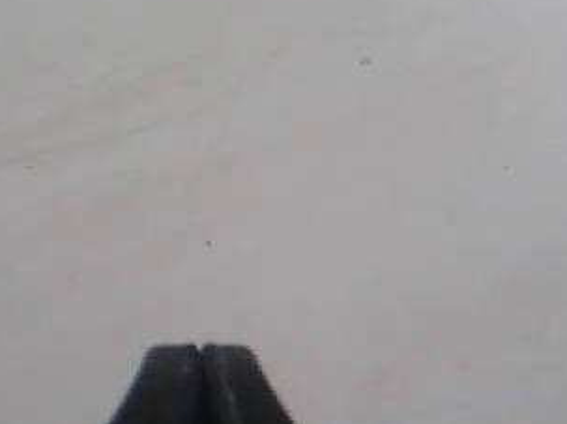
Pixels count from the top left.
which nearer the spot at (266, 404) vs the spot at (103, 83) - the spot at (266, 404)
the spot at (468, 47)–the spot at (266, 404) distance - 26.1 centimeters
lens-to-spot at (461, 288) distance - 32.9 centimeters
